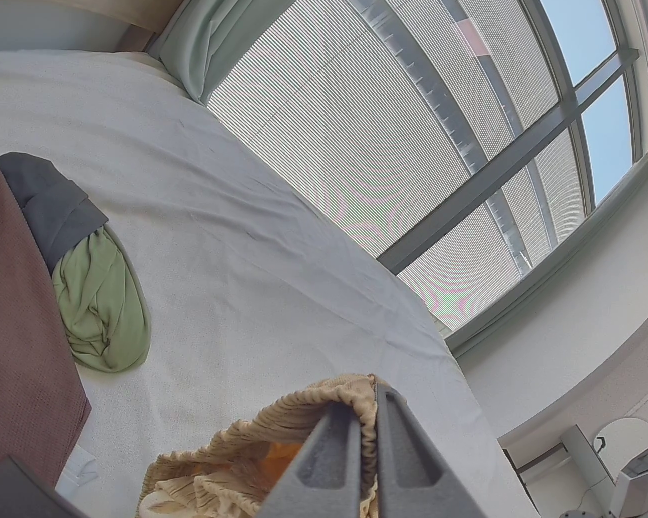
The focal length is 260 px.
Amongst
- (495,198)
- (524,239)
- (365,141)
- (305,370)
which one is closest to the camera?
(305,370)

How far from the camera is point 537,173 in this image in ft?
4.189

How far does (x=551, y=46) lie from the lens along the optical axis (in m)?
0.845

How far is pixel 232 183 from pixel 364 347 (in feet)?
1.763

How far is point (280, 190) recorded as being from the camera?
0.944 m

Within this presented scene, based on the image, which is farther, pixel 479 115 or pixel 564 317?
pixel 564 317

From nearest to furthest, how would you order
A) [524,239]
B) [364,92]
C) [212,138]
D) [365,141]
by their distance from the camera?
1. [212,138]
2. [364,92]
3. [365,141]
4. [524,239]

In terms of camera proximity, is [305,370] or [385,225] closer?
[305,370]

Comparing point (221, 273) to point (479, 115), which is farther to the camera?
point (479, 115)

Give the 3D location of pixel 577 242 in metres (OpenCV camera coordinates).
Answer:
(1.944, -0.120, 1.432)

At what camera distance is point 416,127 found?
1163mm

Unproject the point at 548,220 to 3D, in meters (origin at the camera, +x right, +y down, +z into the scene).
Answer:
(1.657, -0.286, 1.481)

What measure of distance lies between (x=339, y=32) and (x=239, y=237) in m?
0.979

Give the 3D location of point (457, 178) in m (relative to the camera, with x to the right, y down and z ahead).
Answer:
(0.785, -0.480, 1.368)

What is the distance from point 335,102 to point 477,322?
1805 millimetres

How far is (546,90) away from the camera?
1055 mm

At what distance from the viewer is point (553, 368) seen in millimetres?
1318

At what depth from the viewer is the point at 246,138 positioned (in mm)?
1074

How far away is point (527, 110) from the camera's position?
1132 mm

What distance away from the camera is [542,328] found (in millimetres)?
1502

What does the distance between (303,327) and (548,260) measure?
2.046m

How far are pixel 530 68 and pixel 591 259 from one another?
1.530 meters

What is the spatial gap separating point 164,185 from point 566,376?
2301mm
